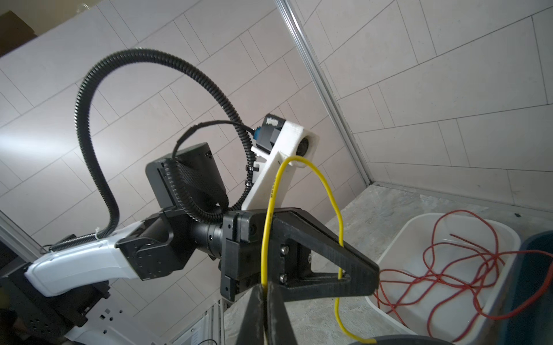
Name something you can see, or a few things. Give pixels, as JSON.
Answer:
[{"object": "cable", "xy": [263, 254]}, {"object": "loose wire", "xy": [448, 269]}]

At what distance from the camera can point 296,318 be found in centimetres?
49.2

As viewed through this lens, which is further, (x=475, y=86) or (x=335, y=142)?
(x=335, y=142)

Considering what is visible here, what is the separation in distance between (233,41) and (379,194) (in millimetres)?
689

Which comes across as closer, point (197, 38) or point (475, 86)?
point (475, 86)

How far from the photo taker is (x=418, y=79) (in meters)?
0.44

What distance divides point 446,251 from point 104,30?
3.319 ft

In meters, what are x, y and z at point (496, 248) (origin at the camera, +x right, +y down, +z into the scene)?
(0.391, 0.099, 0.329)

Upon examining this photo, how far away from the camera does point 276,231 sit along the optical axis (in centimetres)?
15.5

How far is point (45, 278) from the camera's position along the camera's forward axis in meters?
0.26

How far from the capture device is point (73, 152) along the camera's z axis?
0.57m

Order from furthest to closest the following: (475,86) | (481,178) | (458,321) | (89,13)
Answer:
(89,13) → (481,178) → (475,86) → (458,321)

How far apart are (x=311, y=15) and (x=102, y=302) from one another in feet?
2.73

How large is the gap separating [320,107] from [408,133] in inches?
11.96

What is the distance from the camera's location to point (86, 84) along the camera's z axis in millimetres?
132

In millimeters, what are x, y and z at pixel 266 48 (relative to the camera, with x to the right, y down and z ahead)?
(1, -435, 655)

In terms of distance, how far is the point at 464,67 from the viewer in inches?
14.27

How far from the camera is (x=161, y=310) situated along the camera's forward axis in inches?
27.16
